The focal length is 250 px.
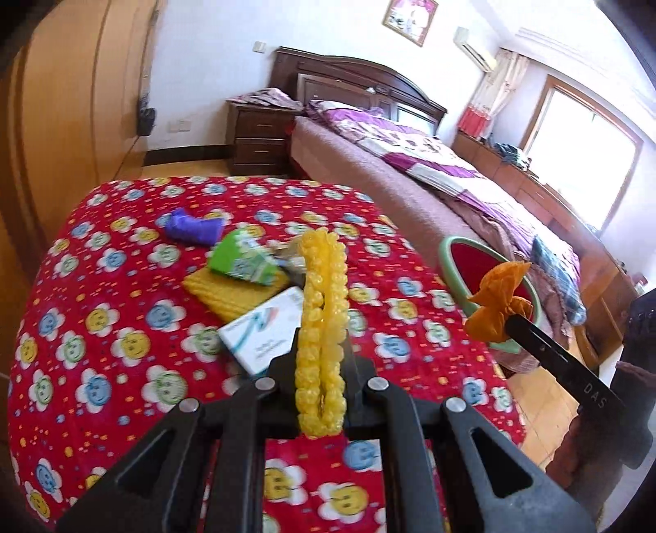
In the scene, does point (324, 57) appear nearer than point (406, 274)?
No

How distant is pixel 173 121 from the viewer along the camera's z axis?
4.436ft

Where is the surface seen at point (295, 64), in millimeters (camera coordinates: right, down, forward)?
(-226, -1579, 1441)

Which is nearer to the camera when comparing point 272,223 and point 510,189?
point 272,223

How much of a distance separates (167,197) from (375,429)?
414 millimetres

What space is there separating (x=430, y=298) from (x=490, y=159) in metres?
3.24

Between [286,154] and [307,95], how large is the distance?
51.7cm

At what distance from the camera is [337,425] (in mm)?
61

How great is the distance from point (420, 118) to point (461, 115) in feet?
2.97

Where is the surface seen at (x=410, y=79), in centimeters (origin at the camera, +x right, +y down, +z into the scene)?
(87.2, -196.1, 191.9)

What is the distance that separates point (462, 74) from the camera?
2.04m

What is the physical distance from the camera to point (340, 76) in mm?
1646

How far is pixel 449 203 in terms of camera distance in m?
0.98

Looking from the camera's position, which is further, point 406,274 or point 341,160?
point 341,160

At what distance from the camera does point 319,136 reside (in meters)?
1.34

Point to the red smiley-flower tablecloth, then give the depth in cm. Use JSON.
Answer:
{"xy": [123, 349], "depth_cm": 16.3}

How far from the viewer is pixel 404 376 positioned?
22.4 cm

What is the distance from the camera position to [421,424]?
0.06m
